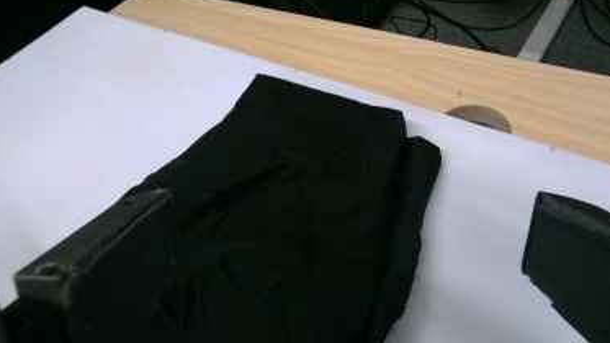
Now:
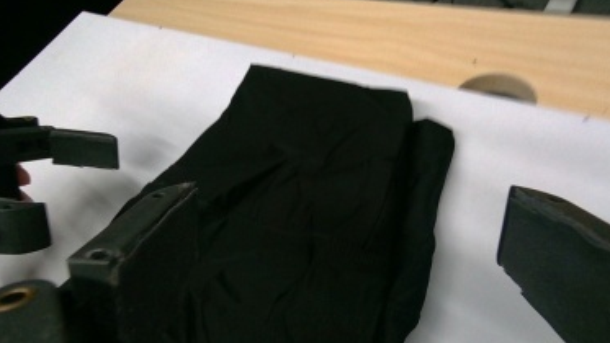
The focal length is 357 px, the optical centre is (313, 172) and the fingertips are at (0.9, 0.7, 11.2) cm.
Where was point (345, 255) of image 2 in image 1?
[343, 249]
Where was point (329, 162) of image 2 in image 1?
[329, 167]
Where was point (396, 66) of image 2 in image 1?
[390, 89]
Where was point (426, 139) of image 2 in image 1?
[417, 154]
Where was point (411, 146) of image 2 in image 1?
[403, 159]
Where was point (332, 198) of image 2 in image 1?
[332, 199]
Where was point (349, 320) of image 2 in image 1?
[342, 307]
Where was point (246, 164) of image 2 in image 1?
[249, 163]
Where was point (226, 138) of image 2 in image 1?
[230, 138]
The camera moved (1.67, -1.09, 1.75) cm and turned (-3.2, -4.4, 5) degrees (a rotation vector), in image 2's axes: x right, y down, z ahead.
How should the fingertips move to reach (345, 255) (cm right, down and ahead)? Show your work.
Match in image 1: (343, 249)
Lens distortion: small
Corrected for the turn = (343, 249) rotated by (3.2, 4.4, -5) degrees = (376, 225)
Shift in x = 376 - 345 = 31 px
Pixels from centre = 376 - 313 = 63 px
Depth = (focal length * move right - pixels from centre * move ahead) / shift = (357 * 1.67 - 63 * 1.75) / 31 = (596.19 - 110.25) / 31 = 485.94 / 31 = 15.7 cm
Right of the camera = (x - centre x) * depth / focal length = (345 - 313) * 15.7 / 357 = 1.4 cm
Down from the camera = (y - centre y) * depth / focal length = (255 - 172) * 15.7 / 357 = 3.7 cm
Offset = (right, down, depth) - fingertips = (1.4, 3.7, 15.7) - (0.9, 0.7, 11.2) = (0.5, 3.0, 4.5) cm
Would the fingertips close on that exact spot? no
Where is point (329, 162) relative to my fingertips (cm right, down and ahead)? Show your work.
Match in image 1: (329, 167)
Lens distortion: small
Corrected for the turn = (329, 167) rotated by (3.2, 4.4, -5) degrees = (355, 144)
Shift in x = 355 - 329 = 26 px
Pixels from centre = 355 - 313 = 42 px
Depth = (focal length * move right - pixels from centre * move ahead) / shift = (357 * 1.67 - 42 * 1.75) / 26 = (596.19 - 73.5) / 26 = 522.69 / 26 = 20.1 cm
Right of the camera = (x - centre x) * depth / focal length = (329 - 313) * 20.1 / 357 = 0.9 cm
Down from the camera = (y - centre y) * depth / focal length = (162 - 172) * 20.1 / 357 = -0.6 cm
Offset = (right, down, depth) - fingertips = (0.9, -0.6, 20.1) - (0.9, 0.7, 11.2) = (0.0, -1.3, 8.9) cm
Would the fingertips close on that exact spot? no
